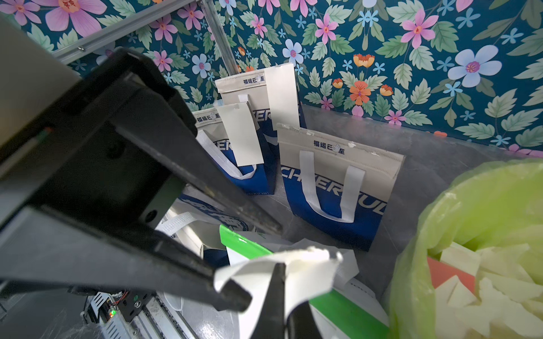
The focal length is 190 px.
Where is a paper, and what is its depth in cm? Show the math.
Location: (234, 113)
Endpoints: (231, 104), (253, 164)
Size in pixels = sqrt((253 - 231)^2 + (164 - 104)^2) = 64 px
True size ≈ 13.7 cm
Depth = focal length * true size / size in pixels = 190 * 13.7 / 64 = 40.7 cm
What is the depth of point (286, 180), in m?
0.399
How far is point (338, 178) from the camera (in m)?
0.312
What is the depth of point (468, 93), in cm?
47.5
